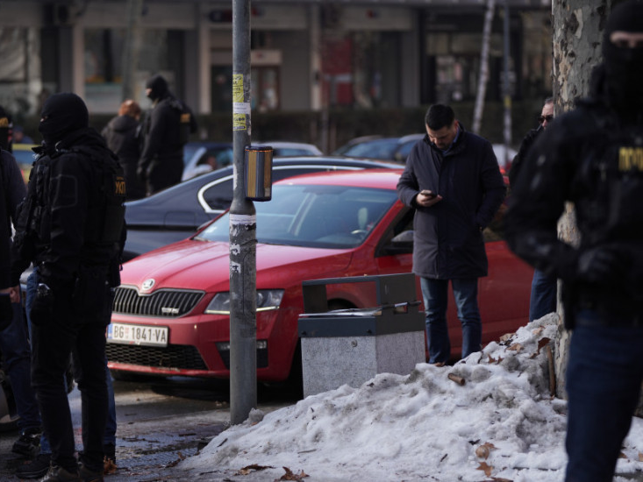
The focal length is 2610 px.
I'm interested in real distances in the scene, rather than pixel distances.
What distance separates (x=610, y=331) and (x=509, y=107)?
236 feet

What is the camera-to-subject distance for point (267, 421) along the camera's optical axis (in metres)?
13.8

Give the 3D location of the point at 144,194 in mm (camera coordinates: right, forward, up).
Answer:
(-1960, 28894, 519)

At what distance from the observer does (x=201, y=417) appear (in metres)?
16.4

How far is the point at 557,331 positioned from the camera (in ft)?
42.4

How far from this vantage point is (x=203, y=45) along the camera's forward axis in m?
77.1

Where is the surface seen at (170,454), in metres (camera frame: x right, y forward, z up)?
(-0.82, 14.13, -1.16)

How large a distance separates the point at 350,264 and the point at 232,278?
3.54 m

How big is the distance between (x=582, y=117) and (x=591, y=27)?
493 cm

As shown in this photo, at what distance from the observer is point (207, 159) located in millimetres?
40696

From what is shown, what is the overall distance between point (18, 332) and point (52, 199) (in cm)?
245

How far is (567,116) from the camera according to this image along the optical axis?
7782 mm

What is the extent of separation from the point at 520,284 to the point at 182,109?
9768 millimetres

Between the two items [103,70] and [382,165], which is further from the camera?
[103,70]

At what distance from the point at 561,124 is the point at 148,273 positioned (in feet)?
34.4

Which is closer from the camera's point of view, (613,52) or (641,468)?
(613,52)

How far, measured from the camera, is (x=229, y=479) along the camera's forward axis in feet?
39.5

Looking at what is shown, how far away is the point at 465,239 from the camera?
16454 millimetres

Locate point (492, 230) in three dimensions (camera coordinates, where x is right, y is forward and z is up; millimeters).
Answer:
(1290, 19742, 83)

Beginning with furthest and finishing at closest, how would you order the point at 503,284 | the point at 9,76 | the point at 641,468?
the point at 9,76 → the point at 503,284 → the point at 641,468

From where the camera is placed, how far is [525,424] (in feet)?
39.9

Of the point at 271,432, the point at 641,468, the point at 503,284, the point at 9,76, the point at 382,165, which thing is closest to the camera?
the point at 641,468

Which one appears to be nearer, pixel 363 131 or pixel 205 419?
pixel 205 419
